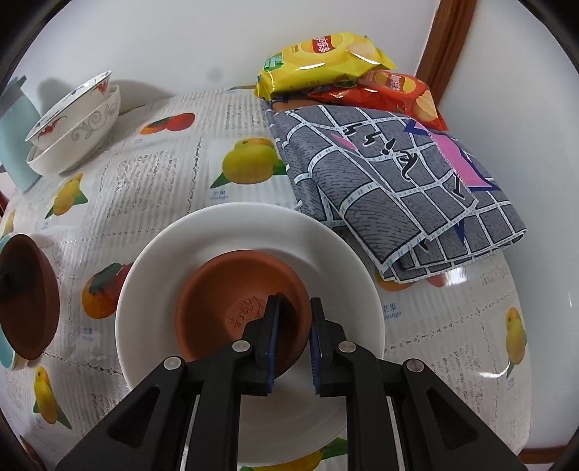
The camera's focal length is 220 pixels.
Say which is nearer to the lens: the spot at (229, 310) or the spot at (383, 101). The spot at (229, 310).
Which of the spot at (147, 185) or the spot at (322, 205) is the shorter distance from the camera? The spot at (322, 205).
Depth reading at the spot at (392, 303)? 151 millimeters.
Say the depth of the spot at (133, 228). 160 millimeters.
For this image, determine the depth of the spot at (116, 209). 166 millimeters.
